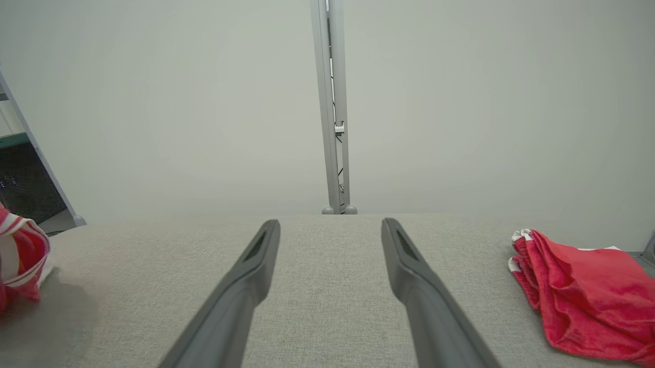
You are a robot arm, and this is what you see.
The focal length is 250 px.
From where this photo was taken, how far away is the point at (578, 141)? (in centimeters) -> 63.3
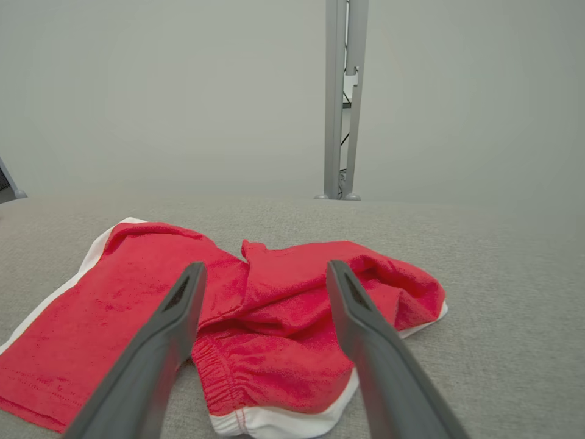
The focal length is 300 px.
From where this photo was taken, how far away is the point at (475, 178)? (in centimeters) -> 67.1
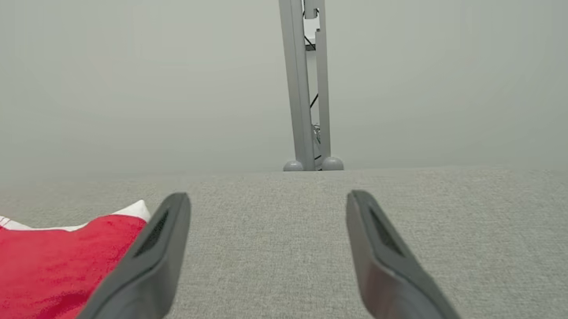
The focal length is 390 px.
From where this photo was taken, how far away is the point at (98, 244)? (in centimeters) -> 23.1
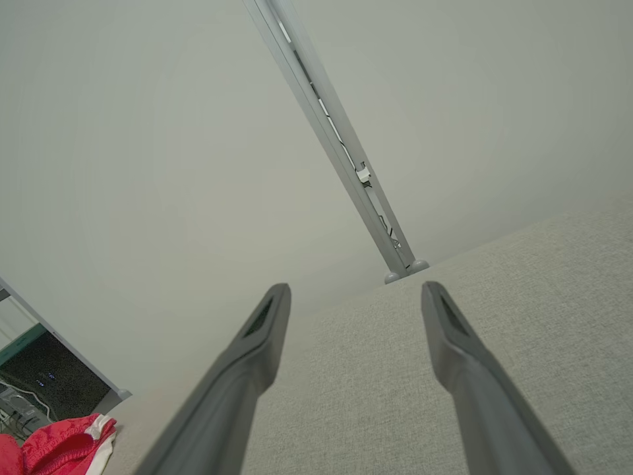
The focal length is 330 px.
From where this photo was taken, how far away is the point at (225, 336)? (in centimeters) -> 92.4
